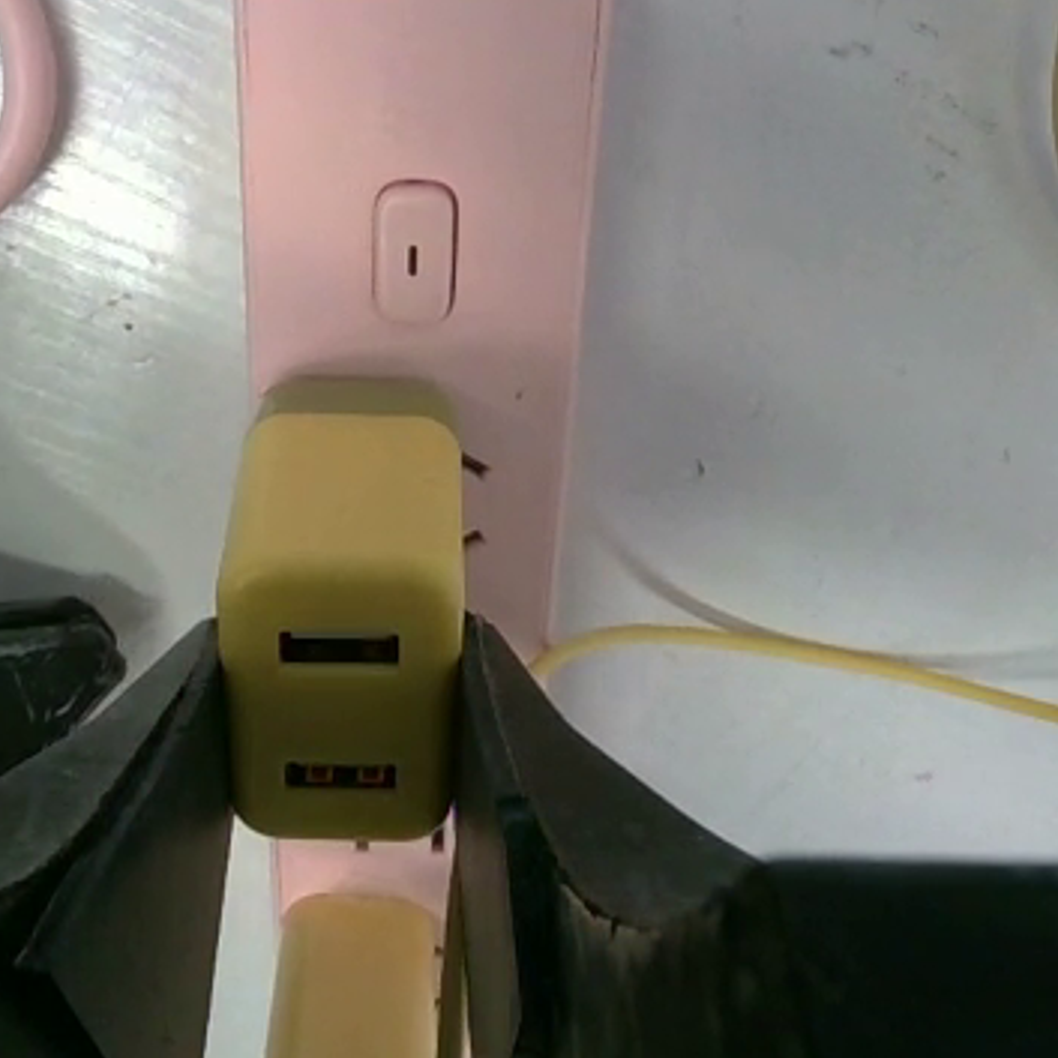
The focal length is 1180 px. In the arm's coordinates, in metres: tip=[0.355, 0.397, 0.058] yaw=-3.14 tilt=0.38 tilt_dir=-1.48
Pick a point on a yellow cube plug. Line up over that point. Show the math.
Yellow cube plug: pixel (346, 573)
Where the gripper would land: (367, 473)
Offset right in the picture: about 0.002 m
Offset up in the picture: about 0.021 m, ignoring height (the point only appears below the landing spot because of the viewpoint)
Picture right, in the arm's axes = (cos(yaw), sin(yaw)) = (cos(-3.14), sin(-3.14)) = (-1.000, -0.002)
Picture up, in the arm's axes = (-sin(yaw), cos(yaw)) = (0.002, -1.000)
Move = offset right * picture right + offset up * picture up = 0.002 * (-1.000, -0.002) + 0.021 * (0.002, -1.000) = (-0.002, -0.021) m
Goal = tip + move = (0.355, 0.397) + (-0.002, -0.021) = (0.353, 0.376) m
Length of the move = sqrt((-0.002)^2 + (-0.021)^2) = 0.021 m
Lined up before moving (within 0.02 m)? 0.021 >= 0.02, so no
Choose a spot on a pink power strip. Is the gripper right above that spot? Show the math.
Pink power strip: pixel (424, 115)
Where the gripper would land: (367, 473)
Offset right in the picture: about 0.009 m
Offset up in the picture: about 0.062 m
Picture right, in the arm's axes = (cos(yaw), sin(yaw)) = (cos(-3.14), sin(-3.14)) = (-1.000, -0.002)
Picture up, in the arm's axes = (-sin(yaw), cos(yaw)) = (0.002, -1.000)
Move = offset right * picture right + offset up * picture up = 0.009 * (-1.000, -0.002) + 0.062 * (0.002, -1.000) = (-0.009, -0.062) m
Goal = tip + move = (0.355, 0.397) + (-0.009, -0.062) = (0.346, 0.335) m
Length of the move = sqrt((-0.009)^2 + (-0.062)^2) = 0.063 m
Lined up (within 0.02 m)? 0.063 >= 0.02, so no
